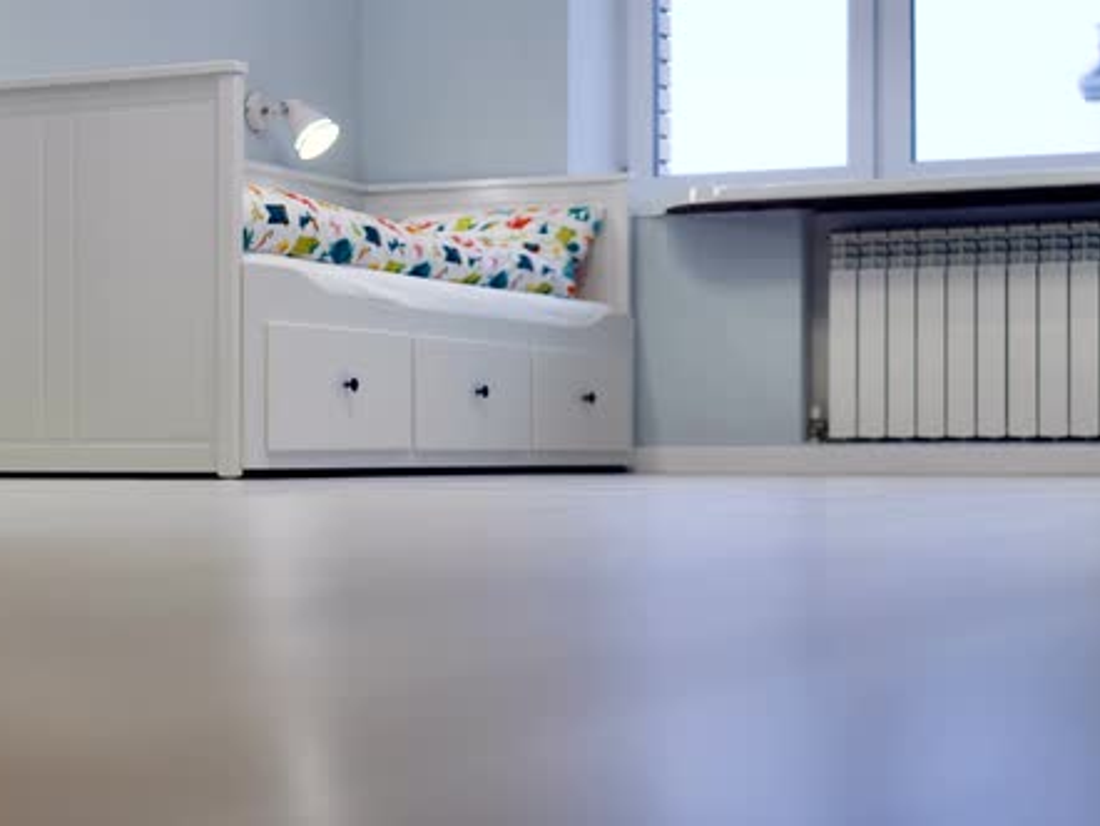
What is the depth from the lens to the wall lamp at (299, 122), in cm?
501.2
